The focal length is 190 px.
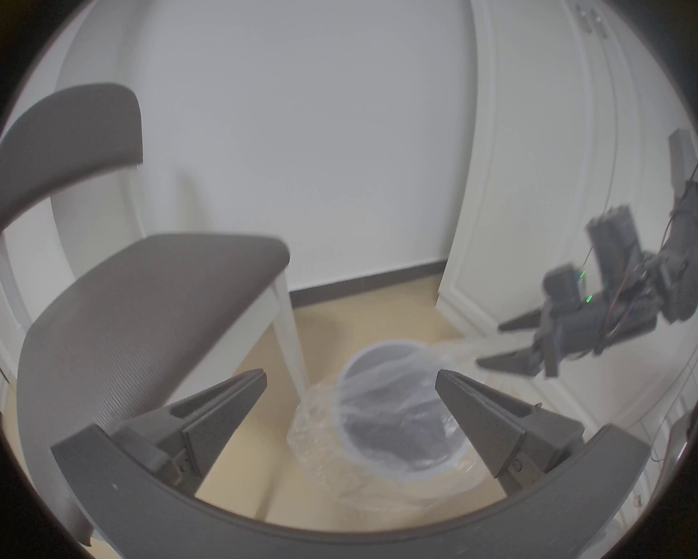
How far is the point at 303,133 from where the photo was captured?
1.479 feet

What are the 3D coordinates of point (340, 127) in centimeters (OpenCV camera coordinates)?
(-2.6, -46.2, 47.3)

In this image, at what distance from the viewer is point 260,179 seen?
18.78 inches

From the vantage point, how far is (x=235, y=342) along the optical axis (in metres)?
0.16

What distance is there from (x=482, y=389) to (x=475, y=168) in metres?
0.62

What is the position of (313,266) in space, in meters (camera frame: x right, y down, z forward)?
(-0.131, -0.050, 0.697)

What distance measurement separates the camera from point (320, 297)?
774mm

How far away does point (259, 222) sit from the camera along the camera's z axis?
0.54 meters

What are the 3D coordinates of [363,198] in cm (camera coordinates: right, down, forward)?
(5.2, -28.6, 62.7)

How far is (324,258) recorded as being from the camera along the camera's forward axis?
69.4cm

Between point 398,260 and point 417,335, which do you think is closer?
point 417,335

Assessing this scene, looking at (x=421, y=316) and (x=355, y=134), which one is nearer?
(x=355, y=134)

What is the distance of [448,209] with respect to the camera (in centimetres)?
79.4

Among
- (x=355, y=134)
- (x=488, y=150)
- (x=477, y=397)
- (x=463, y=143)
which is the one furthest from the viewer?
(x=463, y=143)

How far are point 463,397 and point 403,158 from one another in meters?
0.74

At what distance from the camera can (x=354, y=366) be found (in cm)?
30.2

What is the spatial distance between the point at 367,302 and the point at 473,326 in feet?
1.43

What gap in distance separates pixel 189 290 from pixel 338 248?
1.946 ft

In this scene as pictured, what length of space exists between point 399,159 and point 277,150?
41.5 centimetres

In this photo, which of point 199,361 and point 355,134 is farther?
point 355,134

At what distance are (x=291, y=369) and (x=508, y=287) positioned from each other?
59.8 cm

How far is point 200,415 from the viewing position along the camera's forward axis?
0.149ft

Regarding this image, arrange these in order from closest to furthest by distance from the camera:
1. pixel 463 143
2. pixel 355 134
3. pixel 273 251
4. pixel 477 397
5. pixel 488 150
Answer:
pixel 477 397, pixel 273 251, pixel 488 150, pixel 355 134, pixel 463 143
